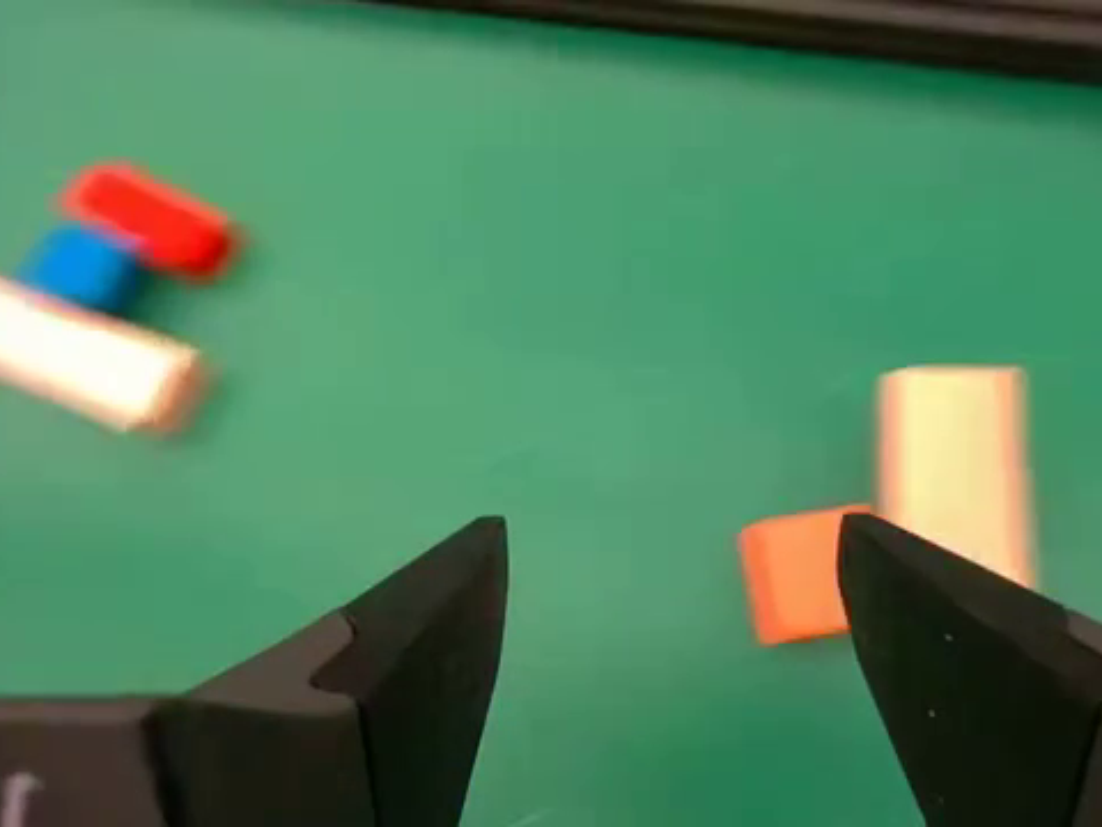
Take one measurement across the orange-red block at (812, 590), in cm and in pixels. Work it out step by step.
True span ≈ 3.2 cm
Endpoints: (802, 513), (818, 636)
Span in the image = √((818 − 802)² + (636 − 513)²) = 124 px
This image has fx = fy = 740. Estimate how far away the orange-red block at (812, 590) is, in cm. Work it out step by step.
Depth = focal length × true span / span in the image = 740 × 3.2 / 124 = 19.1 cm
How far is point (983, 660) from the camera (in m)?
0.071
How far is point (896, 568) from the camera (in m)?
0.086
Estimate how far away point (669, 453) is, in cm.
22.8
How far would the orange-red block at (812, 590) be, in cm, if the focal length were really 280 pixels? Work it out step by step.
Depth = focal length × true span / span in the image = 280 × 3.2 / 124 = 7.2 cm
